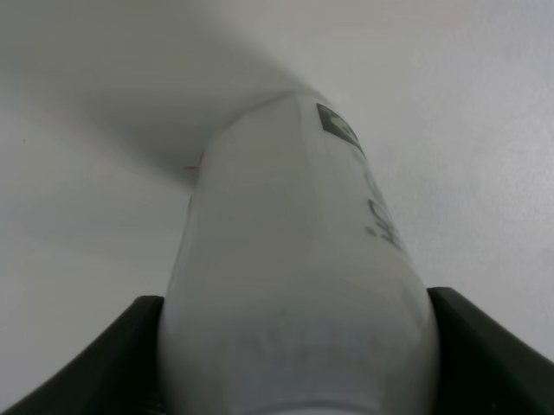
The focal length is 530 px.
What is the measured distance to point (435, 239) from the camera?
213 mm

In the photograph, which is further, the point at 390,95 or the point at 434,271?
the point at 434,271

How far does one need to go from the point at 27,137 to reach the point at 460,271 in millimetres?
175

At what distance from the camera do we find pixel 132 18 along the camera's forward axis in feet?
0.552

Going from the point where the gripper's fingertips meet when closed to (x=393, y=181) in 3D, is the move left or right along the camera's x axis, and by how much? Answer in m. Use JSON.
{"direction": "right", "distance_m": 0.039}

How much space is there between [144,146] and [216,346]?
0.394ft

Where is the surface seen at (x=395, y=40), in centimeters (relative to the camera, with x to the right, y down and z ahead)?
(3.8, -5.6, 17.5)

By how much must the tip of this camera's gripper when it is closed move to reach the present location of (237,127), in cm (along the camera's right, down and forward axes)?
(-1.7, -5.5, 5.3)

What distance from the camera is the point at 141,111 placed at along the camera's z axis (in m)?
0.183

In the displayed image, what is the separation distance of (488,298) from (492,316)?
1.0 cm

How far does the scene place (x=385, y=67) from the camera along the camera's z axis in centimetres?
17.9

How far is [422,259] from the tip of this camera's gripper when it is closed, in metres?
0.112

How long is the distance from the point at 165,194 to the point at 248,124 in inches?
1.94

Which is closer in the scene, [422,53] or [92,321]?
[422,53]

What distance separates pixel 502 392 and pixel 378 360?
0.018m

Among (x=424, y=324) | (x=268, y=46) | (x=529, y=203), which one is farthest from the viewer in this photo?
(x=529, y=203)

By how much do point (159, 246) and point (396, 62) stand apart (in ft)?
0.369

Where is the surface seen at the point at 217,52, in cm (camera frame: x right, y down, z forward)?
(-2.0, -5.2, 17.4)

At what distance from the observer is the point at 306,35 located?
17.3 cm

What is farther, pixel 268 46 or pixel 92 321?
pixel 92 321

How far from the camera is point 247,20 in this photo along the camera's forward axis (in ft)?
0.558

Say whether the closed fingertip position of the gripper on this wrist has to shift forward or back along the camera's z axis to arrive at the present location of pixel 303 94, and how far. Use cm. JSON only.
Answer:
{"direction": "forward", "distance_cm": 6.0}

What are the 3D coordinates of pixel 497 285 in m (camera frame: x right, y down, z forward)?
(0.092, 0.033, 0.226)

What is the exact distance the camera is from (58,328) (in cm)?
22.7

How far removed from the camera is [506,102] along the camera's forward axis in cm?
18.7

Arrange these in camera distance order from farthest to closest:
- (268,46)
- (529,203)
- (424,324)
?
(529,203), (268,46), (424,324)

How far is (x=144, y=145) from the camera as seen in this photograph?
0.189 metres
